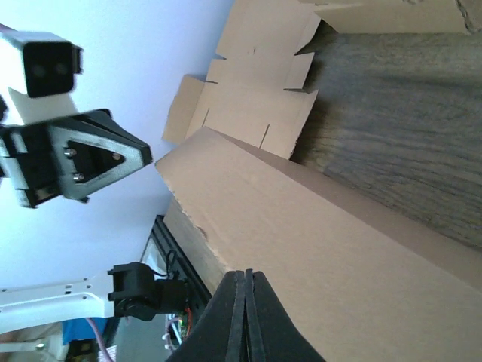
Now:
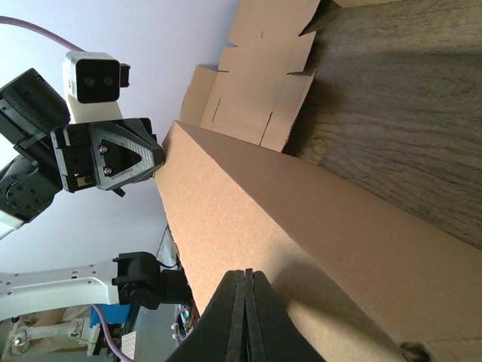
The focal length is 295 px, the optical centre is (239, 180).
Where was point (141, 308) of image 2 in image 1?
[122, 320]
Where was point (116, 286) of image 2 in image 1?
[112, 302]
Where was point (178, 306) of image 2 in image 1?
[169, 316]
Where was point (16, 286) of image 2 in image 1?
[5, 304]
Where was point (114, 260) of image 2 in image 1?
[109, 273]
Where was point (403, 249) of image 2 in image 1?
[442, 252]
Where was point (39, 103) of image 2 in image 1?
moved
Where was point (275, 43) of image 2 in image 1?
[269, 59]
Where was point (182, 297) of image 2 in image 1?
[177, 307]
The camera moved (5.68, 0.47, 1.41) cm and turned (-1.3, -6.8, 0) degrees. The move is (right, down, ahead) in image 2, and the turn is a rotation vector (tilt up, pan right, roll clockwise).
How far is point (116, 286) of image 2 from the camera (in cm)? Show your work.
Same point in image 1: (112, 302)
Lens distortion: small
Corrected for the turn = (112, 302) rotated by (1.3, 6.8, 0) degrees = (153, 289)
Shift in x = 153 - 116 = 37 px
Pixels from centre = 153 - 239 = -86 px
Depth = (focal length * move right - pixels from centre * move ahead) / shift = (295 * 5.68 - (-86) * 1.41) / 37 = (1675.6 - (-121.26)) / 37 = 1796.86 / 37 = 48.6 cm
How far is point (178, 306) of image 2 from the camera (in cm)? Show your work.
Same point in image 1: (169, 316)
Lens distortion: small
Corrected for the turn = (169, 316) rotated by (1.3, 6.8, 0) degrees = (206, 305)
Shift in x = 206 - 178 = 28 px
Pixels from centre = 206 - 239 = -33 px
Depth = (focal length * move right - pixels from centre * move ahead) / shift = (295 * 5.68 - (-33) * 1.41) / 28 = (1675.6 - (-46.53)) / 28 = 1722.13 / 28 = 61.5 cm
